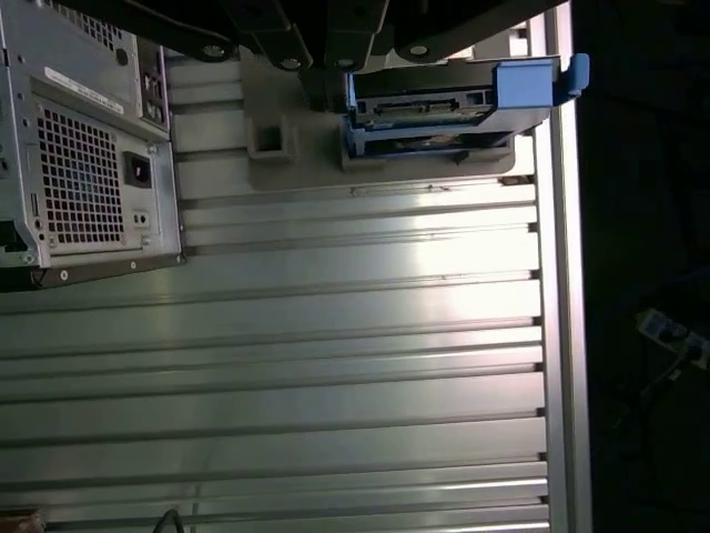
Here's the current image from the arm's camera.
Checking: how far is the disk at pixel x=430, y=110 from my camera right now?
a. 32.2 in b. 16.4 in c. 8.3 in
c
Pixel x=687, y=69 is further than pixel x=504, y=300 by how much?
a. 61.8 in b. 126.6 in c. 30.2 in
c
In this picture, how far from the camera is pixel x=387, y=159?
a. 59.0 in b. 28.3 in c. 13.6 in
c
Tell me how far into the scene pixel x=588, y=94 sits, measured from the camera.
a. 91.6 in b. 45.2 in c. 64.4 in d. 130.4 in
b
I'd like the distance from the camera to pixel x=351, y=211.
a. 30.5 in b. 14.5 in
b
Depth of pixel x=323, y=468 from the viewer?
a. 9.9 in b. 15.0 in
b
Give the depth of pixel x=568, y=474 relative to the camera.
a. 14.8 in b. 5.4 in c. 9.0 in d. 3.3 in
a
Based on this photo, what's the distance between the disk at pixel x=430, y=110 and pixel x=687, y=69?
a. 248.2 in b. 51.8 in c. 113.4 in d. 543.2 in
b
